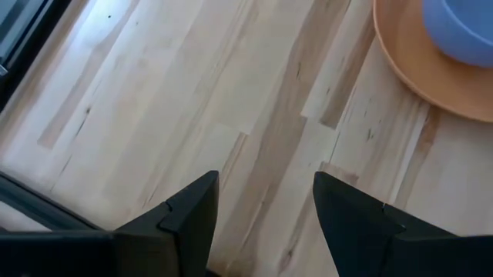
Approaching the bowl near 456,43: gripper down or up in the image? up
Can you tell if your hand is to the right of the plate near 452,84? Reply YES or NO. NO
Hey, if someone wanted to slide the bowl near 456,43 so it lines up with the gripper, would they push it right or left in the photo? left
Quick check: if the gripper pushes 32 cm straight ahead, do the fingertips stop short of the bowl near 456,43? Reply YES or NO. NO
